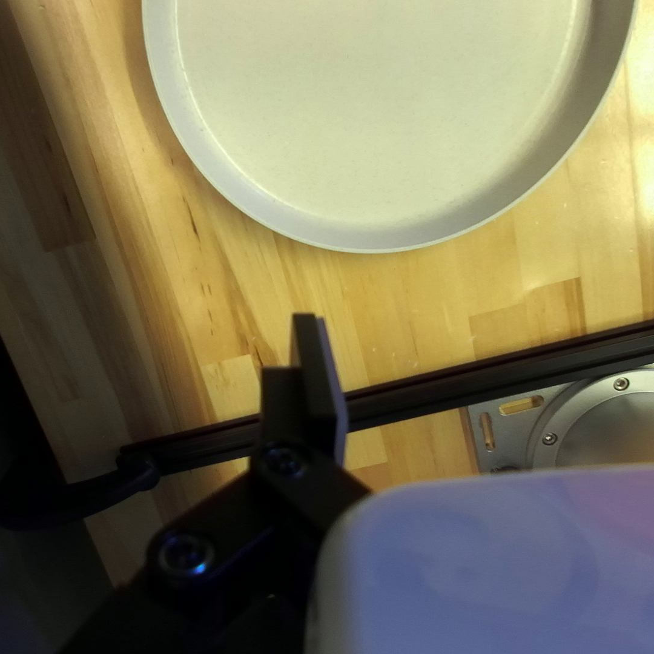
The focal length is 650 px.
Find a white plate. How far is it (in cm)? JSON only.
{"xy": [376, 117], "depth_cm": 36.1}
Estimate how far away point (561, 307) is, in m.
0.40
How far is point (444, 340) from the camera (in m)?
0.41
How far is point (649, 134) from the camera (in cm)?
36.4
